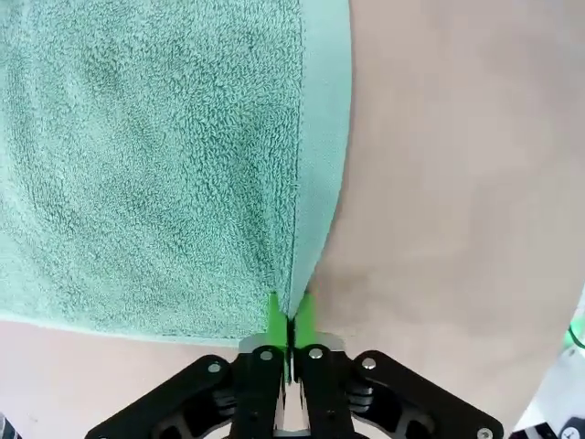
What's the depth of the spot at <479, 129> in this frame?
Answer:
About 11.9 centimetres.
I wonder if the spot at <563, 315> is further away from the camera than the spot at <316, 39>. Answer yes or no.
Answer:
Yes.
Range to the spot at <204, 330>?
Answer:
About 16.6 centimetres.
From where this photo was taken, how far away is the spot at <97, 302>?
Answer:
About 16.6 centimetres.
Which is more close to camera, the spot at <475, 384> or the spot at <225, 370>?
Answer:
The spot at <225, 370>.
